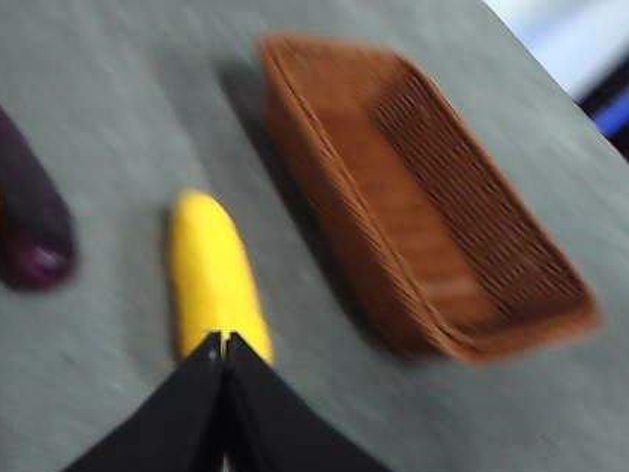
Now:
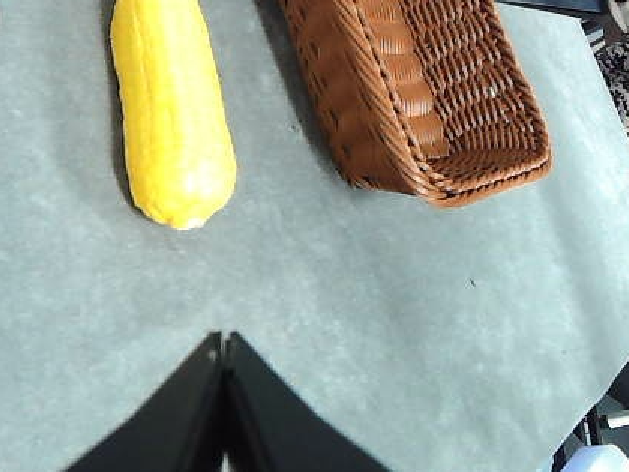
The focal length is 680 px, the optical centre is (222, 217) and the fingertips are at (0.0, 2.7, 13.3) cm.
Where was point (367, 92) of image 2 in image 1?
[386, 276]
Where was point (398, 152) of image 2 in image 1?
[418, 319]
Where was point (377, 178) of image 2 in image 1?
[414, 346]
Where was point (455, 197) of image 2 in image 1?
[484, 352]
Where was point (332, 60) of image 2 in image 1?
[360, 257]
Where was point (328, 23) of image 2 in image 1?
[350, 229]
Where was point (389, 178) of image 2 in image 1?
[420, 343]
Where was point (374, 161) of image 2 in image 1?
[406, 331]
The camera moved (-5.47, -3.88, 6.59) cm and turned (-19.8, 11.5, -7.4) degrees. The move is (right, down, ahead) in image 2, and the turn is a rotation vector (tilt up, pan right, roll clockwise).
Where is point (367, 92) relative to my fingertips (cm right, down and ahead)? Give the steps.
Same point in image 1: (386, 276)
Lens distortion: small
With the camera's turn undone = (386, 276) rotated by (19.8, -11.5, 7.4) degrees = (254, 50)
Shift in x = 254 - 367 = -113 px
Pixels from centre = 254 - 222 = 32 px
Depth = (focal length × move right - pixels from centre × move ahead) / shift = (680 × (-5.47) - 32 × 6.59) / (-113) = (-3719.6 - 210.88) / (-113) = -3930.48 / (-113) = 34.8 cm
Right of the camera = (x - centre x) × depth / focal length = (367 - 222) × 34.8 / 680 = 7.4 cm
Down from the camera = (y - centre y) × depth / focal length = (92 - 217) × 34.8 / 680 = -6.4 cm
Offset = (right, down, depth) - fingertips = (7.4, -6.4, 34.8) - (0.0, 2.7, 13.3) = (7.4, -9.1, 21.5) cm
If I closed now, would that point be between the fingertips? no
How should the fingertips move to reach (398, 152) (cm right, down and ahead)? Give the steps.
Same point in image 1: (418, 319)
Lens distortion: small
With the camera's turn undone = (418, 319) rotated by (19.8, -11.5, 7.4) degrees = (277, 97)
Shift in x = 277 - 398 = -121 px
Pixels from centre = 277 - 222 = 55 px
Depth = (focal length × move right - pixels from centre × move ahead) / shift = (680 × (-5.47) - 55 × 6.59) / (-121) = (-3719.6 - 362.45) / (-121) = -4082.05 / (-121) = 33.7 cm
Right of the camera = (x - centre x) × depth / focal length = (398 - 222) × 33.7 / 680 = 8.7 cm
Down from the camera = (y - centre y) × depth / focal length = (152 - 217) × 33.7 / 680 = -3.2 cm
Offset = (right, down, depth) - fingertips = (8.7, -3.2, 33.7) - (0.0, 2.7, 13.3) = (8.7, -5.9, 20.4) cm
If I closed now, would that point be between the fingertips? no
